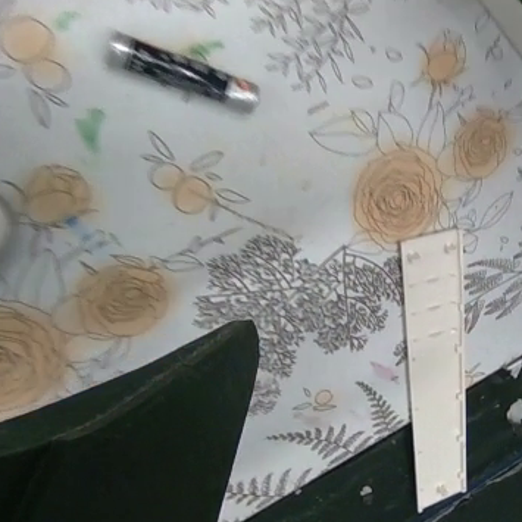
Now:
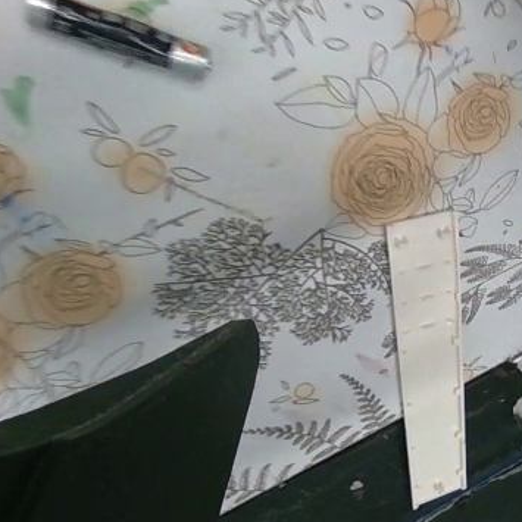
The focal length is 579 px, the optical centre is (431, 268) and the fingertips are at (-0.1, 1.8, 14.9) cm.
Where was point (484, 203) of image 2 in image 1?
[484, 222]
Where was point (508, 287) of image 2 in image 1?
[503, 298]
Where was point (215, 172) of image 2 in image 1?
[255, 194]
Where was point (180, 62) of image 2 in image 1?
[235, 97]
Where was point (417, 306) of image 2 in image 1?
[425, 316]
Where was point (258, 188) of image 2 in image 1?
[290, 209]
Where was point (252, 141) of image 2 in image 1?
[288, 167]
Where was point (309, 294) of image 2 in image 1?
[331, 306]
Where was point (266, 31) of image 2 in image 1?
[304, 71]
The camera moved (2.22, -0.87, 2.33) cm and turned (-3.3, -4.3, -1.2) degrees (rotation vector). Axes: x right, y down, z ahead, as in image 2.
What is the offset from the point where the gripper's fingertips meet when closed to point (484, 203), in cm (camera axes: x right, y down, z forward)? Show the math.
Same point in image 1: (484, 222)
Lens distortion: small
With the camera's turn undone = (484, 222) rotated by (3.3, 4.3, 1.2) degrees = (530, 189)
Parallax in x = 530 - 484 = 46 px
Pixels from centre = 530 - 431 = 99 px
Depth = (focal length · move right - pixels from centre · move ahead) / parallax = (579 · 2.22 - 99 · 2.33) / 46 = (1285.38 - 230.67) / 46 = 1054.71 / 46 = 22.9 cm
Right of the camera = (x - centre x) · depth / focal length = (484 - 431) · 22.9 / 579 = 2.1 cm
Down from the camera = (y - centre y) · depth / focal length = (203 - 268) · 22.9 / 579 = -2.6 cm
From the fingertips = (right, down, depth) - fingertips = (2.1, -2.6, 22.9) - (-0.1, 1.8, 14.9) = (2.2, -4.4, 8.0) cm
If I closed now, would that point be between the fingertips? no
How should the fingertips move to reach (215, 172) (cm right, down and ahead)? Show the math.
Same point in image 1: (255, 194)
Lens distortion: small
With the camera's turn undone = (255, 194) rotated by (3.3, 4.3, 1.2) degrees = (302, 158)
Parallax in x = 302 - 215 = 87 px
Pixels from centre = 302 - 431 = -129 px
Depth = (focal length · move right - pixels from centre · move ahead) / parallax = (579 · 2.22 - (-129) · 2.33) / 87 = (1285.38 - (-300.57)) / 87 = 1585.95 / 87 = 18.2 cm
Right of the camera = (x - centre x) · depth / focal length = (215 - 431) · 18.2 / 579 = -6.8 cm
Down from the camera = (y - centre y) · depth / focal length = (172 - 268) · 18.2 / 579 = -3.0 cm
From the fingertips = (right, down, depth) - fingertips = (-6.8, -3.0, 18.2) - (-0.1, 1.8, 14.9) = (-6.7, -4.8, 3.3) cm
If I closed now, would that point be between the fingertips? no
